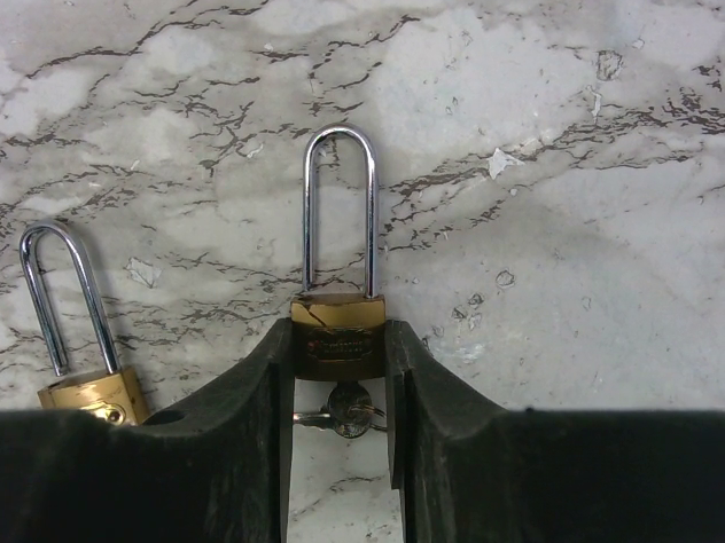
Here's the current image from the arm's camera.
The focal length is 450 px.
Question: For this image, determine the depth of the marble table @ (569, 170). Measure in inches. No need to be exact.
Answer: 6 inches.

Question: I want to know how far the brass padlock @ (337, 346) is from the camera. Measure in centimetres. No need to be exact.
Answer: 14 centimetres.

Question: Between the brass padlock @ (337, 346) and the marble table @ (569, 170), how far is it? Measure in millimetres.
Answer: 92 millimetres.

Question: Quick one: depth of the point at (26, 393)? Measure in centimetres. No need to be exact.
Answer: 16 centimetres.

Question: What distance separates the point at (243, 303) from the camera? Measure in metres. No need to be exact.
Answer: 0.15 metres.

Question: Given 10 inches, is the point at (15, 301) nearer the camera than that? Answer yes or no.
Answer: Yes.

